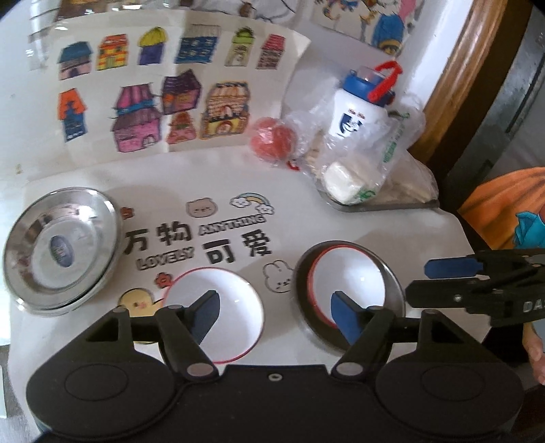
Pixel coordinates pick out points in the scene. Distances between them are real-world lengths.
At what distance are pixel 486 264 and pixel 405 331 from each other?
0.461ft

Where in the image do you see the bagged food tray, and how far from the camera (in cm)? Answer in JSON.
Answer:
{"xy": [382, 204], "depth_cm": 40.0}

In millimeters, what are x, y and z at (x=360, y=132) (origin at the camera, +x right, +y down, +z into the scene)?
(133, -159, 360)

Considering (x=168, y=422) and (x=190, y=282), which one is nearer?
(x=168, y=422)

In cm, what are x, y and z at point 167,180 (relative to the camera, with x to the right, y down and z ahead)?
(-15.3, -7.7, 33.4)

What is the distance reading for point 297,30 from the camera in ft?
0.98

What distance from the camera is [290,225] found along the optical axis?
340 mm

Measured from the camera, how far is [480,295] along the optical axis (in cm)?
11.3

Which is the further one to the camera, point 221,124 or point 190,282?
point 221,124

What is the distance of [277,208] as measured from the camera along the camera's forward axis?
0.35 m

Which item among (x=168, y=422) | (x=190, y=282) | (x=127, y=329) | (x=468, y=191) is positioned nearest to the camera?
(x=168, y=422)

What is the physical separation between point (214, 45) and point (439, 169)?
0.64 meters

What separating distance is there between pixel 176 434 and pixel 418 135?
1.468 feet

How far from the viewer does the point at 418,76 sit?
0.46 m

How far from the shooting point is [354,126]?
394mm

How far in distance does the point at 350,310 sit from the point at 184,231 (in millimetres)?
232

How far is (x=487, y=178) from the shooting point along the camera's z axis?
0.56 meters

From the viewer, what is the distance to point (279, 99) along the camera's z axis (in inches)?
15.68
